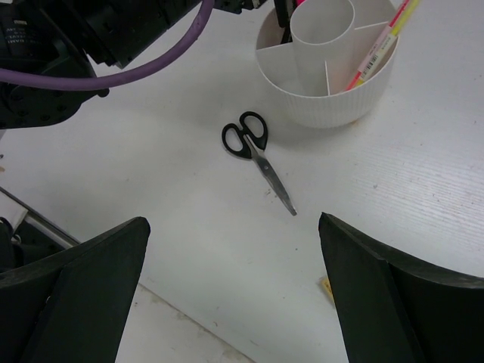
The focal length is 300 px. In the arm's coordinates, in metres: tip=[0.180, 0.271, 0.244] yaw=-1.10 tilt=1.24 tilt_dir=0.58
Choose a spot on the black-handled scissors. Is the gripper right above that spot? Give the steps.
Black-handled scissors: pixel (254, 145)
Going straight down, the gripper lands at: (299, 261)
Offset right in the image ≈ -0.047 m
Offset up in the image ≈ 0.152 m
Image right, in the arm's axes = (cos(yaw), sin(yaw)) = (cos(-1.10), sin(-1.10)) = (0.454, -0.891)
Image up, in the arm's axes = (-sin(yaw), cos(yaw)) = (0.891, 0.454)
Move = offset right × image right + offset up × image up = -0.047 × (0.454, -0.891) + 0.152 × (0.891, 0.454) = (0.114, 0.111) m
Goal = tip + move = (0.180, 0.271) + (0.114, 0.111) = (0.294, 0.382) m
Length of the move = √(0.114² + 0.111²) = 0.159 m
Lined up (within 0.02 m)? 0.159 ≥ 0.02, so no
